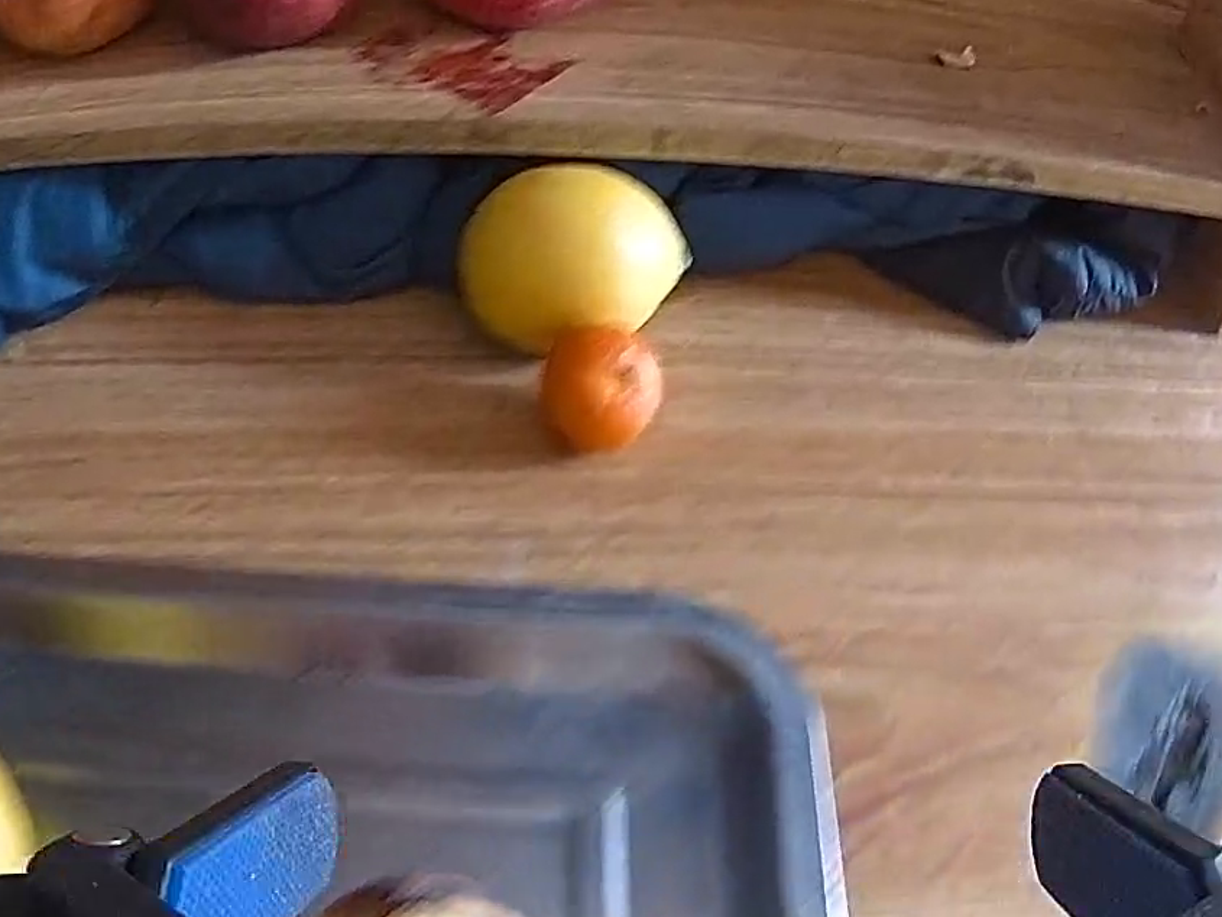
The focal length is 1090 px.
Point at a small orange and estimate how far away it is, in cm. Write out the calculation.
Location: (603, 386)
Endpoints: (593, 328), (609, 452)
Apparent span = sqrt((609 - 593)**2 + (452 - 328)**2) = 125 px
Physical span ~ 3.3 cm
Depth = focal length * physical span / apparent span = 1090 * 3.3 / 125 = 28.8 cm
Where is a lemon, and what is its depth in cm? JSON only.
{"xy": [571, 256], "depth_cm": 29.0}
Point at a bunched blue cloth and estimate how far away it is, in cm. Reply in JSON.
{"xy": [123, 242], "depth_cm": 30.0}
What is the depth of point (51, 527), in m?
0.26
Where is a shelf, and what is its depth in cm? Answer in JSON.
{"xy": [817, 39], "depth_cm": 33.8}
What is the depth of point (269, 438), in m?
0.29
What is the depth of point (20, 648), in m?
0.23
